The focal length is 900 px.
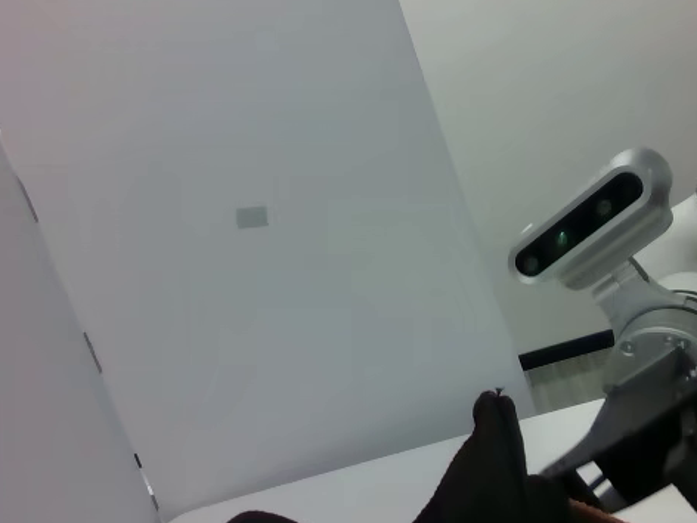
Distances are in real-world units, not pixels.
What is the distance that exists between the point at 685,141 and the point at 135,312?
1711mm

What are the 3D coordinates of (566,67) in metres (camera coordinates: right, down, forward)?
(0.526, -0.470, 2.183)

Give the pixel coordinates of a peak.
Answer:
[499,408]

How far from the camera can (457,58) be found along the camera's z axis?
2.19 m

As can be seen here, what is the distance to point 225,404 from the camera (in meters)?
0.92

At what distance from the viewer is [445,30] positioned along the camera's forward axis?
7.128 ft

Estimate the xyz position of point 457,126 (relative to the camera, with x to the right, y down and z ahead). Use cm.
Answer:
(27.0, -33.7, 223.5)

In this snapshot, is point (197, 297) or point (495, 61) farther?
point (495, 61)

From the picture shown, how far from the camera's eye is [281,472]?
93.4 cm

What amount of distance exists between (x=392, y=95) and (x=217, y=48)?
16.8cm

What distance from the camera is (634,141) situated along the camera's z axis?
222.7cm

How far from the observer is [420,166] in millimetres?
855

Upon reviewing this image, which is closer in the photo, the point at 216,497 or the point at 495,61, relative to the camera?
the point at 216,497

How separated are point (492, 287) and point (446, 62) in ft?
4.64

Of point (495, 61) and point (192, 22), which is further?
point (495, 61)

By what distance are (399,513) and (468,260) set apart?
0.25 meters

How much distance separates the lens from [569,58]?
2177mm

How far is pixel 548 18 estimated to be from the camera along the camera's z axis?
2153 mm
